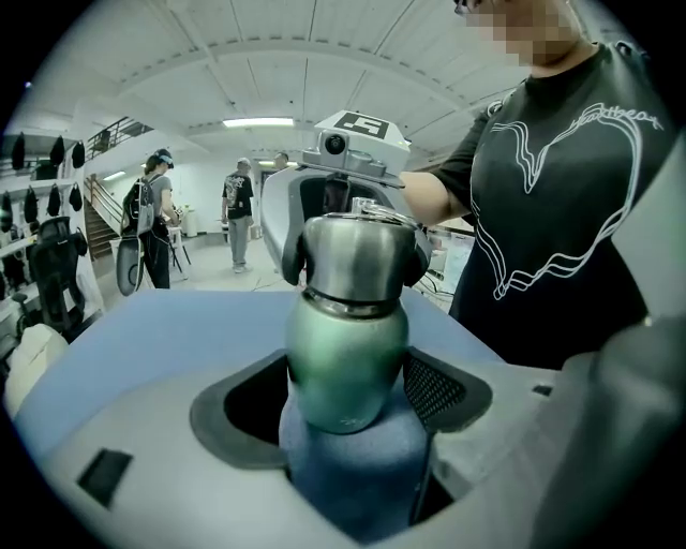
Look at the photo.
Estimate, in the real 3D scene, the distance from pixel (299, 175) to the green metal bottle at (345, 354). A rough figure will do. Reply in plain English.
Around 13 cm, point to point.
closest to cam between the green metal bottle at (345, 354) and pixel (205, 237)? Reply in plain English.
The green metal bottle at (345, 354) is closer to the camera.
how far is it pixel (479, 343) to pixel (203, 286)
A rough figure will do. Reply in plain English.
Straight line: 261 cm.
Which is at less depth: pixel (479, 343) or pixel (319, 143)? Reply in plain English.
Pixel (319, 143) is closer to the camera.
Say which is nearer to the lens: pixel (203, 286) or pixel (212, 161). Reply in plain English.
Pixel (203, 286) is the nearer one.
